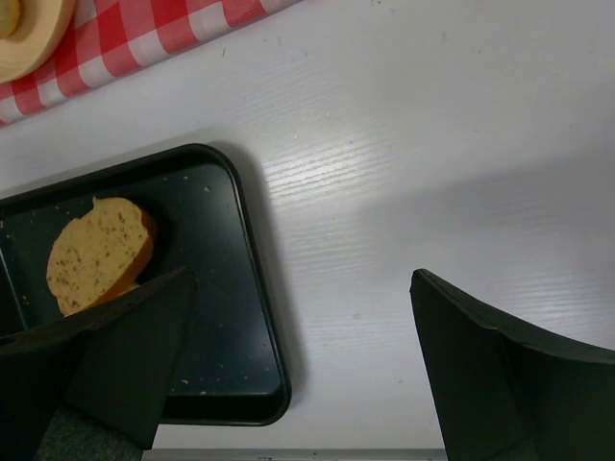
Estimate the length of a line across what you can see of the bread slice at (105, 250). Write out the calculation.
Real size: about 11.1 cm
Edges: (57, 302), (144, 210)
Size in pixels = sqrt((144 - 57)^2 + (302 - 210)^2) = 127 px
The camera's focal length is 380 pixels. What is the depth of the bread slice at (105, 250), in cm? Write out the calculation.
Depth = focal length * real size / size in pixels = 380 * 11.1 / 127 = 33.2 cm
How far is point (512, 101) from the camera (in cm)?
23.3
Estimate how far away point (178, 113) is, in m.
0.307
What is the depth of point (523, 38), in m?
0.224
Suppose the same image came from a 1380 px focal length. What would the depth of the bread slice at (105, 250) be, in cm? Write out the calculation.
Depth = focal length * real size / size in pixels = 1380 * 11.1 / 127 = 120.6 cm
